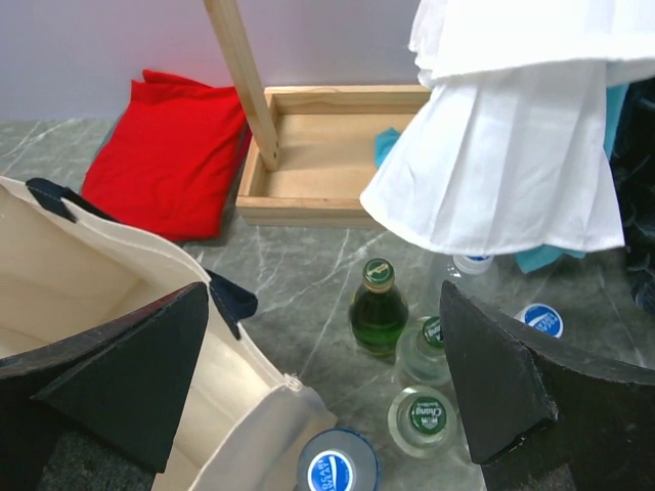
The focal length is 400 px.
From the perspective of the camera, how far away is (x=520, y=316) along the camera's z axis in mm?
293

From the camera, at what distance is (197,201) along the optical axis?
0.575m

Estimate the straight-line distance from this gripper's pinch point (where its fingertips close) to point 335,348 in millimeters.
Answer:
370

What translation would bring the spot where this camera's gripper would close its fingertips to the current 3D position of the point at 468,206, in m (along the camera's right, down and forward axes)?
(0.075, -0.038, 0.063)

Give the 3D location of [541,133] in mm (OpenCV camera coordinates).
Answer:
(96, -51, 185)

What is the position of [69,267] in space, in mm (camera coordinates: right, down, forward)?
(-296, 27, 443)

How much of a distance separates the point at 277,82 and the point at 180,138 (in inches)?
7.22

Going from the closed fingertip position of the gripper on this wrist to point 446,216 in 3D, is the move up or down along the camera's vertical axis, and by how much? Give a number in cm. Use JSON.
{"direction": "up", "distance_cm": 3.3}

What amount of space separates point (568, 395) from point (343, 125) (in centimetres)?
64.4

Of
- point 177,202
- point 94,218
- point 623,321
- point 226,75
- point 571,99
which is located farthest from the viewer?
point 226,75

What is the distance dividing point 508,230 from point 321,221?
0.375m

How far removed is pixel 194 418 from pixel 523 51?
19.23 inches

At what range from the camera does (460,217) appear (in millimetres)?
216

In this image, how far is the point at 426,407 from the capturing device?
0.304m

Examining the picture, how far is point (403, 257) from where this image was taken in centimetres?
55.3

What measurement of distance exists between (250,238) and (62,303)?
9.54 inches

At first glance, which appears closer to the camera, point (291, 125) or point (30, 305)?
point (30, 305)

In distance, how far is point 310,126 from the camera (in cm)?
67.5

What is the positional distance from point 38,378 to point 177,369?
2.26 inches

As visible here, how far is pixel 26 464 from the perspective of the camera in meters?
0.067

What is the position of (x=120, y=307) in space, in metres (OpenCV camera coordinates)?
(-0.295, 0.088, 0.549)

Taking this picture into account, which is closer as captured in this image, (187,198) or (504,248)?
(504,248)

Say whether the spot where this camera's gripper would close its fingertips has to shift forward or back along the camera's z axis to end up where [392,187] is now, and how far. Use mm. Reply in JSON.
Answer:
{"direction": "forward", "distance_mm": 88}

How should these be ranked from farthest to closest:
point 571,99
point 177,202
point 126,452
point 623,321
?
point 177,202 → point 623,321 → point 571,99 → point 126,452

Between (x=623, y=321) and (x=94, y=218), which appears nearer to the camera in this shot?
(x=94, y=218)

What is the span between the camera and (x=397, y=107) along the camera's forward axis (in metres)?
0.660

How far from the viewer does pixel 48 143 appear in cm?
72.6
